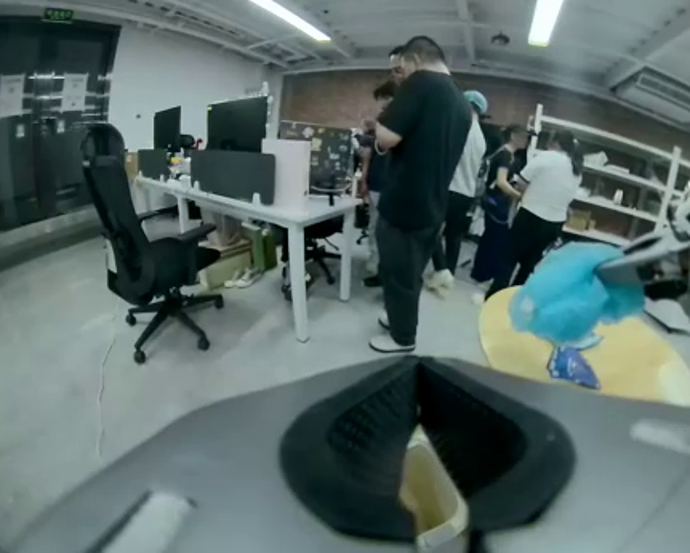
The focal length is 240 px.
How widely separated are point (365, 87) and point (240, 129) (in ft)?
10.518

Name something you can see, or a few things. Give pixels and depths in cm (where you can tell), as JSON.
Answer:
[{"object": "blue trash", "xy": [570, 292], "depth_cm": 20.9}, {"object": "table", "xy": [636, 374]}, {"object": "office chair", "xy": [140, 239]}]

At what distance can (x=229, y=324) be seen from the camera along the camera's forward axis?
1559 millimetres

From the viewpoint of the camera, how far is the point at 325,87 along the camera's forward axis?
11.888ft

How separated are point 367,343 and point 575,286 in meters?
1.319

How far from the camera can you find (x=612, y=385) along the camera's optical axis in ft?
0.916

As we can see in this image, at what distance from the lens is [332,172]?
123.3cm

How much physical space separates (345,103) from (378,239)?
12.077ft

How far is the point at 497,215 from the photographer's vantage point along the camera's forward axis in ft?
5.696

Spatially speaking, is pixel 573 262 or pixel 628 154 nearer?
pixel 573 262

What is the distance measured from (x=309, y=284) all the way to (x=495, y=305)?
129.1 cm

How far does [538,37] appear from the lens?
105.6 centimetres

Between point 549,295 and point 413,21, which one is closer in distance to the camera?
point 549,295

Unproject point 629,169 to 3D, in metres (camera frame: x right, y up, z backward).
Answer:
(3.831, 1.370, -1.610)

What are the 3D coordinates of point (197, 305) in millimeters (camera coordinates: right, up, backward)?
(-1044, -221, -1701)

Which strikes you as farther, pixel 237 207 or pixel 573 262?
pixel 237 207

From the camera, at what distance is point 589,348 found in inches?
14.73

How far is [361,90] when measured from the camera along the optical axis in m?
3.330
